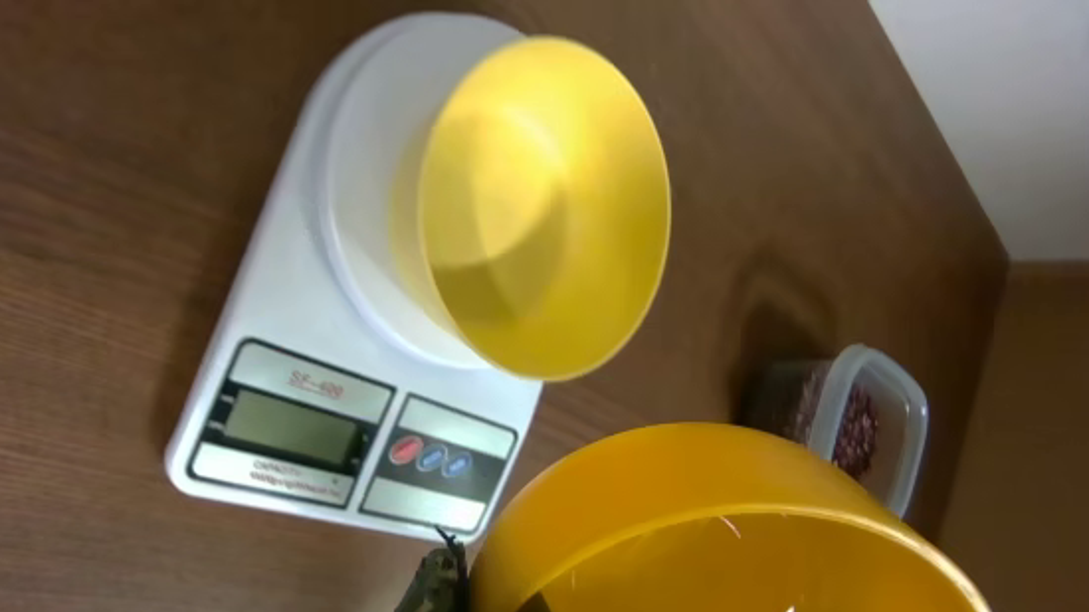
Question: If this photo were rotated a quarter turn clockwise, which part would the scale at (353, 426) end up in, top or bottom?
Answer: top

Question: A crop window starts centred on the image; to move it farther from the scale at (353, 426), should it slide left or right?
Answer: right

